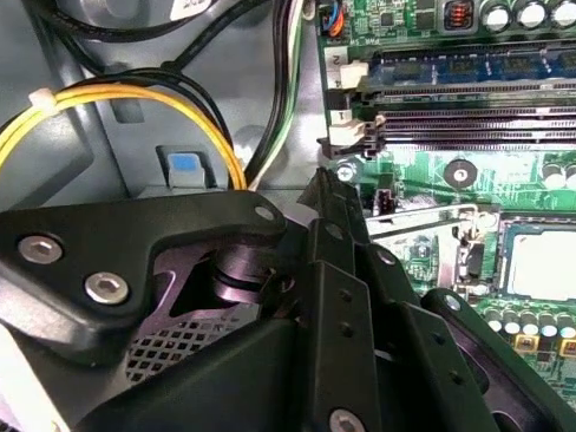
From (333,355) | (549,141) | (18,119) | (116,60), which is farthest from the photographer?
(116,60)

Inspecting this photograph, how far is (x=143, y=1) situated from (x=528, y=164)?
15.6 cm

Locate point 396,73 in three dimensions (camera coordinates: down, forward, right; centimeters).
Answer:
(-4.2, 13.9, 3.2)

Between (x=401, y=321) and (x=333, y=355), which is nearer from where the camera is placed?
(x=333, y=355)

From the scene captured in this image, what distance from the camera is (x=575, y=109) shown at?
147 millimetres

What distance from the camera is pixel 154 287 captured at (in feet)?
0.32

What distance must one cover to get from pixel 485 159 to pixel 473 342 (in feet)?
0.27

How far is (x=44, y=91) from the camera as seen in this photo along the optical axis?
12.2 centimetres

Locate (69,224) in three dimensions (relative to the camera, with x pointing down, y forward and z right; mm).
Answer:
(2, 81, -38)

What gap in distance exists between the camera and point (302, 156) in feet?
0.65

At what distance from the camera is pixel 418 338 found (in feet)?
0.30

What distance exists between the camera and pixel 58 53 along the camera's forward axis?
19.3cm

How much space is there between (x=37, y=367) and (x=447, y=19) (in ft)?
0.45

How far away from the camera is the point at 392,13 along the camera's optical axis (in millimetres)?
150

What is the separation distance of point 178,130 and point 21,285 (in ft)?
0.49

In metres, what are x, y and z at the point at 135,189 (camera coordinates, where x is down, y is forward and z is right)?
(-0.013, 0.235, -0.076)

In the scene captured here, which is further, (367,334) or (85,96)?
(85,96)

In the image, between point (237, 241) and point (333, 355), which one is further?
point (237, 241)

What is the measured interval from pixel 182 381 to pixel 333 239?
0.213 ft

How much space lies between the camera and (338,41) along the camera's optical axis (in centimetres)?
15.9

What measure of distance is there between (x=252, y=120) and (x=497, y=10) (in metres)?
0.10

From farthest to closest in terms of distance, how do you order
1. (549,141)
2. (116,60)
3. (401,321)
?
(116,60)
(549,141)
(401,321)

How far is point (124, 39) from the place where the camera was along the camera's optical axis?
4.61 inches
